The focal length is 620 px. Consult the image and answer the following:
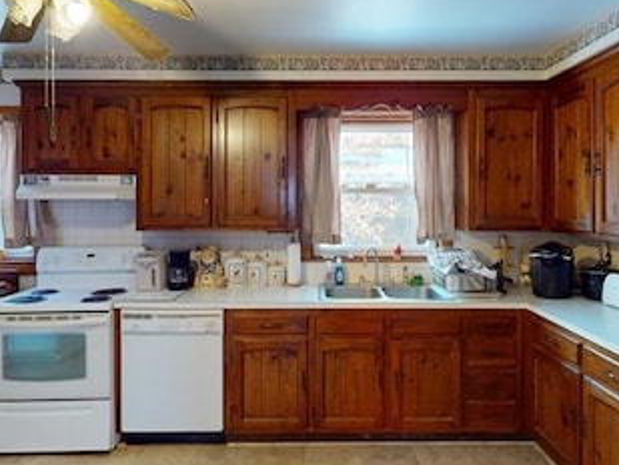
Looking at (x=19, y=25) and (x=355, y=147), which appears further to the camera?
(x=355, y=147)

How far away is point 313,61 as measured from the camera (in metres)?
3.95

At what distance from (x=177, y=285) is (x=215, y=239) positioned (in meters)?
0.44

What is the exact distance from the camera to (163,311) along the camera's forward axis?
3.59 meters

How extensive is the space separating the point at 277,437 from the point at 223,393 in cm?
42

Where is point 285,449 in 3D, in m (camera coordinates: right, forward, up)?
(-0.14, 3.55, -1.27)

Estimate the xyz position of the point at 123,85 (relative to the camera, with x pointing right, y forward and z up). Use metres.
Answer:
(-1.17, 3.95, 0.92)

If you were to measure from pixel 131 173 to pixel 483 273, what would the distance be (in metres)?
2.30

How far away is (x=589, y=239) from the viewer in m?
3.95

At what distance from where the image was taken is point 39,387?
137 inches

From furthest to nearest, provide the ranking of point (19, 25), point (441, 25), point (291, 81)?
point (291, 81) → point (441, 25) → point (19, 25)

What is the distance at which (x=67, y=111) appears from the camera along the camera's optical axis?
156 inches

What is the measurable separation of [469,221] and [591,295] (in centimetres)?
85

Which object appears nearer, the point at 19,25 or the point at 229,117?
the point at 19,25

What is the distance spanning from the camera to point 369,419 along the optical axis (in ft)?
11.8

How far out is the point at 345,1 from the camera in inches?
117

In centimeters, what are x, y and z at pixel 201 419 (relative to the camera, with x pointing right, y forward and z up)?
(-63, 358, -110)

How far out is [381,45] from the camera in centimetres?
371

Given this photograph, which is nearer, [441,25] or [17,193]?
[441,25]

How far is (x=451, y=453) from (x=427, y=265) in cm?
127

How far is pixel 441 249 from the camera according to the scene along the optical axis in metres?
4.15

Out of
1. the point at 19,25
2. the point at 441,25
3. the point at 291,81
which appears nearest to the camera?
the point at 19,25

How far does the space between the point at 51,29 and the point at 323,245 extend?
2.39 metres
